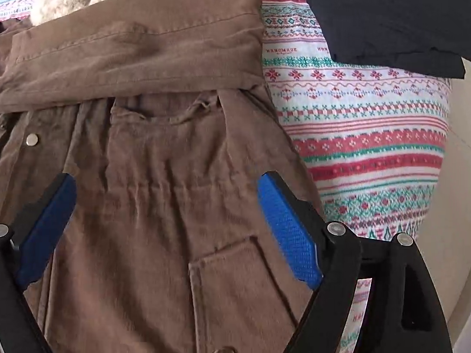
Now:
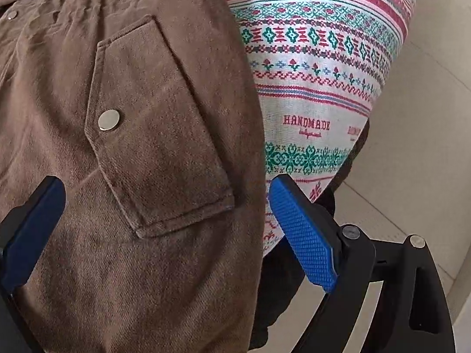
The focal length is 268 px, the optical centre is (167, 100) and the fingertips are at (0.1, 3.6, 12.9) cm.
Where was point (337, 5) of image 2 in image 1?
[407, 188]
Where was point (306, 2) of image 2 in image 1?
[385, 192]
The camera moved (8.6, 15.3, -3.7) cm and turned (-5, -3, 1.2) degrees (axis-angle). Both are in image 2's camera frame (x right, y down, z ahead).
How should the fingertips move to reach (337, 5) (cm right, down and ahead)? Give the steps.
Match in image 1: (407, 188)
Lens distortion: too large to triangulate
Depth ≈ 19.5 cm
Right of the camera ≈ 15.4 cm
Down from the camera ≈ -8.6 cm
From the fingertips = (right, down, depth) - fingertips = (15.4, -8.6, 19.5) - (0.1, 3.6, 12.9) = (15.3, -12.2, 6.6) cm
Would the fingertips close on that exact spot? no
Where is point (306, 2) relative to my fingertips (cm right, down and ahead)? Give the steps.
Match in image 1: (385, 192)
Lens distortion: too large to triangulate
Depth ≈ 20.7 cm
Right of the camera ≈ 12.6 cm
Down from the camera ≈ -8.8 cm
From the fingertips = (right, down, depth) - fingertips = (12.6, -8.8, 20.7) - (0.1, 3.6, 12.9) = (12.5, -12.4, 7.8) cm
Would the fingertips close on that exact spot? no
